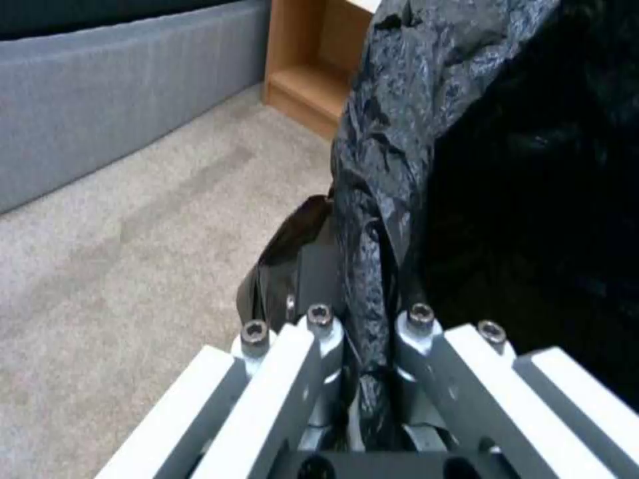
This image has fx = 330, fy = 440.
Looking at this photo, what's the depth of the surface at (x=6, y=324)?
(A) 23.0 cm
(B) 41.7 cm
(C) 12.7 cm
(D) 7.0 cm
B
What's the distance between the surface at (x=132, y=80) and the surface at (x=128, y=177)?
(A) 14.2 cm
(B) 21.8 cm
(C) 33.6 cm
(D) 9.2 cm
A
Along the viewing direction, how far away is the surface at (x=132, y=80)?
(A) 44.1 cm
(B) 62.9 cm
B
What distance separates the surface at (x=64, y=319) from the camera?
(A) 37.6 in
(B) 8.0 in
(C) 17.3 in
C
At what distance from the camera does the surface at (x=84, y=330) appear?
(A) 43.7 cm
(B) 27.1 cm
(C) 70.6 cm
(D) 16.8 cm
A
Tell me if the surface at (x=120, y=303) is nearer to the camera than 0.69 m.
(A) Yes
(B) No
A
